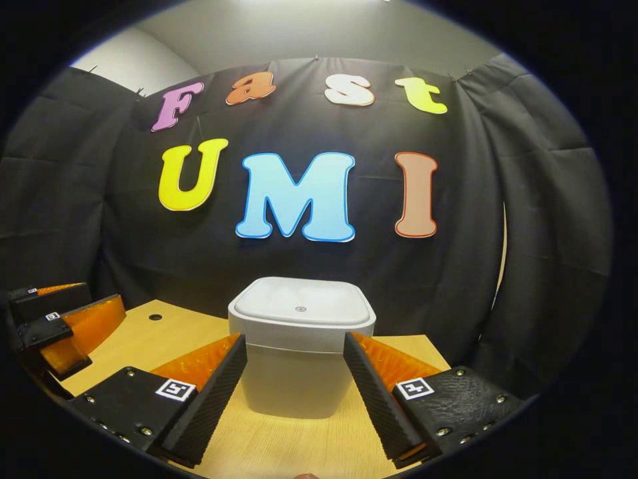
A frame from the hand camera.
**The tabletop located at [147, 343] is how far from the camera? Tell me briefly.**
38.9 centimeters.

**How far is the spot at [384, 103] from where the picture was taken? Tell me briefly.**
Maybe 58.4 centimeters.

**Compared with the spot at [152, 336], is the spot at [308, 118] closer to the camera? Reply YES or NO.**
NO

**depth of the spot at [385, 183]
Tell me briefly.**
Depth: 58.4 centimeters.

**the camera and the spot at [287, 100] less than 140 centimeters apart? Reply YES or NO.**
YES

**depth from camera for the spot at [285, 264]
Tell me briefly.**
It's roughly 61.4 centimeters from the lens.

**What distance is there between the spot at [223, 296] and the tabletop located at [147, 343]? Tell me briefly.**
About 33.5 centimeters, straight-line.

